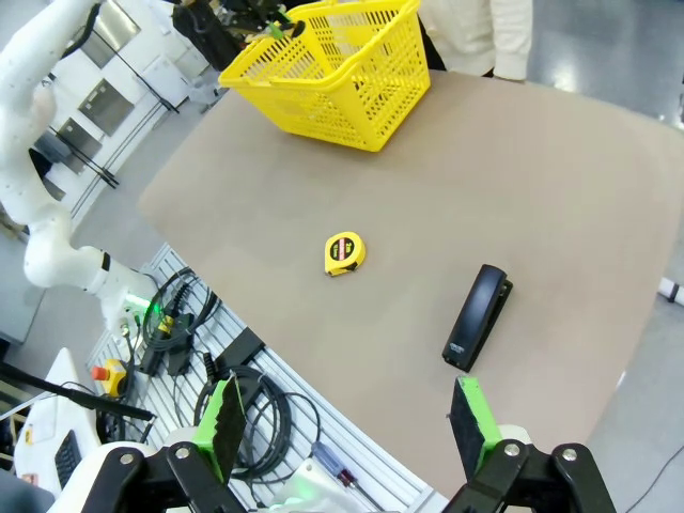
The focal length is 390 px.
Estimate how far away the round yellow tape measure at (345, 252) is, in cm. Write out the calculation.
Physical span ≈ 6.1 cm
Edge pixels: (345, 232), (345, 273)
Span in the image = 273 − 232 = 41 px
Depth = focal length × physical span ÷ span in the image = 390 × 6.1 ÷ 41 = 58.0 cm
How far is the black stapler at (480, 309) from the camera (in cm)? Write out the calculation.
Physical span ≈ 11.5 cm
Edge pixels: (453, 365), (501, 269)
Span in the image = √((501 − 453)² + (365 − 269)²) = 107 px
Depth = focal length × physical span ÷ span in the image = 390 × 11.5 ÷ 107 = 41.9 cm
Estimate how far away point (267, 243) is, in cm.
66.1
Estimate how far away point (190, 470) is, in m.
0.079
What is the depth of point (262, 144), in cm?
82.9
